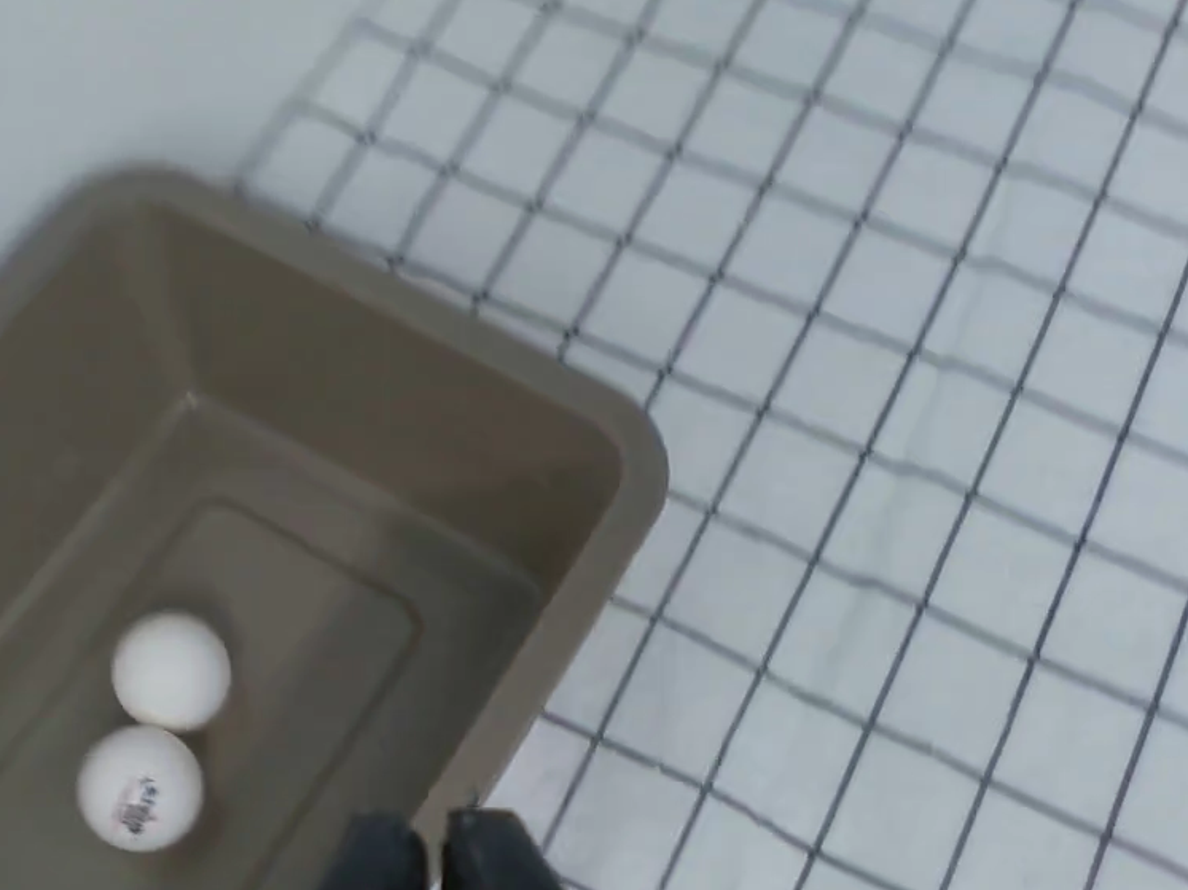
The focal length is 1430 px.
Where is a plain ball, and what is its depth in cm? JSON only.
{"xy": [174, 672], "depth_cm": 46.8}
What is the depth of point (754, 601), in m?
0.500
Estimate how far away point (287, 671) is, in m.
0.501
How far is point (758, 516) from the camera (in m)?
0.514
